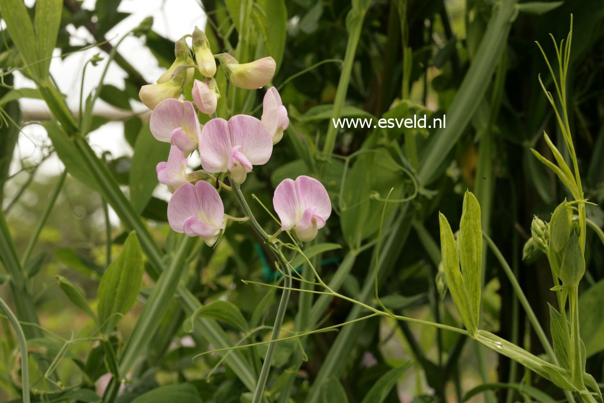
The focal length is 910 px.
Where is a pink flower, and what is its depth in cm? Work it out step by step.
Location: (234, 145)
Opposite edges: (199, 152), (270, 139)
Apparent size = √((270 - 199)² + (152 - 139)²) = 72 px
Actual size ≈ 2.3 cm
Distance from the camera = focal length · actual size / apparent size = 910 · 2.3 / 72 = 29.1 cm
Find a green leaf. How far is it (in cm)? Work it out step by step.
Location: (471, 251)
Opposite edges: (467, 191), (476, 327)
Apparent size = √((476 - 467)² + (327 - 191)²) = 136 px
Actual size ≈ 4.6 cm
Distance from the camera = focal length · actual size / apparent size = 910 · 4.6 / 136 = 30.8 cm
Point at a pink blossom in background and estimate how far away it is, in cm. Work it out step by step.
Location: (302, 206)
Opposite edges: (290, 179), (313, 238)
Apparent size = √((313 - 290)² + (238 - 179)²) = 63 px
Actual size ≈ 2.1 cm
Distance from the camera = focal length · actual size / apparent size = 910 · 2.1 / 63 = 30.3 cm
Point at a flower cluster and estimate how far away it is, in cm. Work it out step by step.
Location: (222, 143)
Opposite edges: (175, 45), (300, 239)
Apparent size = √((300 - 175)² + (239 - 45)²) = 231 px
Actual size ≈ 7.6 cm
Distance from the camera = focal length · actual size / apparent size = 910 · 7.6 / 231 = 29.9 cm
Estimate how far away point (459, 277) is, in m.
0.303
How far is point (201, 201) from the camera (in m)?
0.296
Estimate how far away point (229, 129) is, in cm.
29.4
